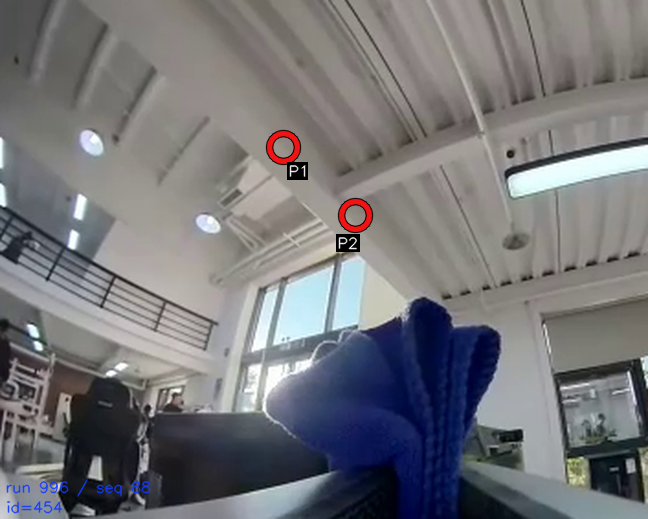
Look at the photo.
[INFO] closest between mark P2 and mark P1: mark P1
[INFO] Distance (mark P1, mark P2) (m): 0.68
